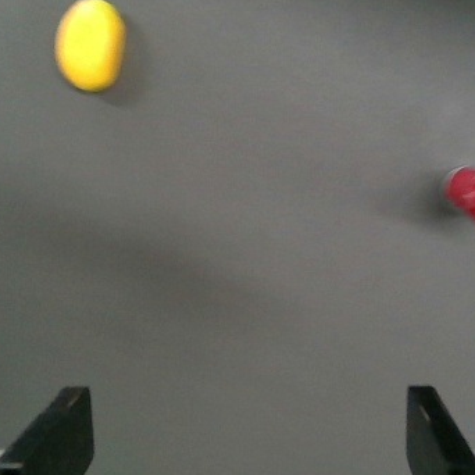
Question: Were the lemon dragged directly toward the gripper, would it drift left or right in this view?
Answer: right

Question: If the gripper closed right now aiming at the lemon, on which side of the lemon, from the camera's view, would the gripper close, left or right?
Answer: right

